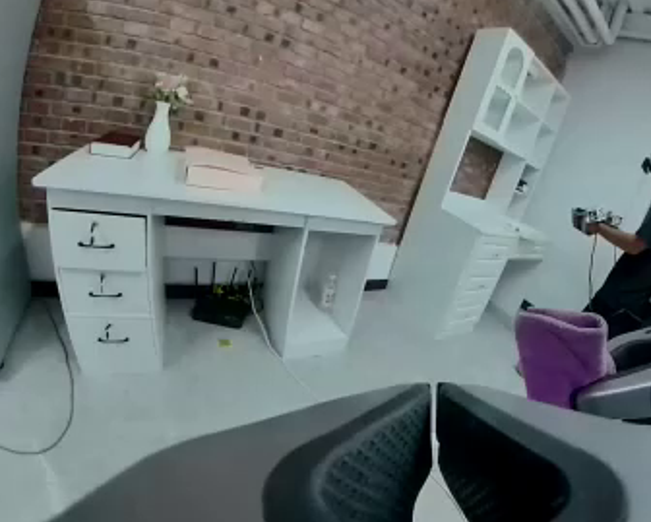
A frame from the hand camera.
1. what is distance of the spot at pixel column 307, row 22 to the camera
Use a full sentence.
The distance from the camera to the spot at pixel column 307, row 22 is 1.24 m.
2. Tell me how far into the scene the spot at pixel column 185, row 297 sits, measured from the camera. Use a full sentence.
Seen from the camera, the spot at pixel column 185, row 297 lies at a depth of 1.71 m.
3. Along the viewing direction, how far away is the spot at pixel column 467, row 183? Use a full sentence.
The distance between the camera and the spot at pixel column 467, row 183 comes out to 1.95 m.
